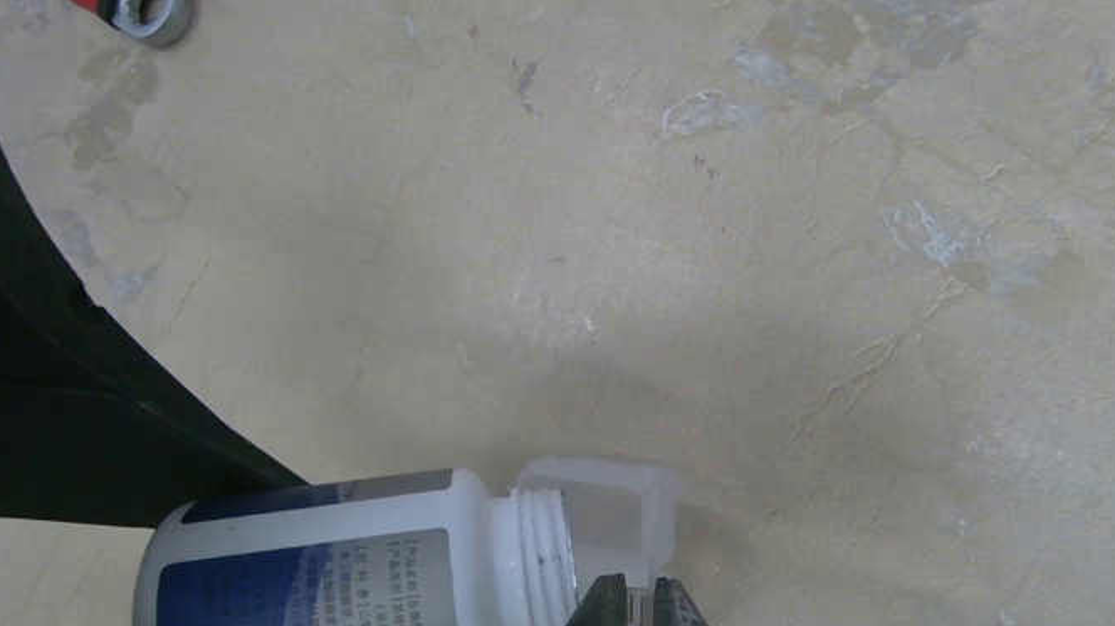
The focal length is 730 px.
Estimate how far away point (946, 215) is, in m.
0.203
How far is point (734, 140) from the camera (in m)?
0.222
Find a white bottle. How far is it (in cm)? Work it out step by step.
Location: (387, 564)
Opposite edges: (138, 583), (572, 553)
Size in pixels = √((572 - 138)² + (583 - 553)²) = 435 px
True size ≈ 8.4 cm
Distance = focal length · true size / size in pixels = 730 · 8.4 / 435 = 14.1 cm
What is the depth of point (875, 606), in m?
0.206
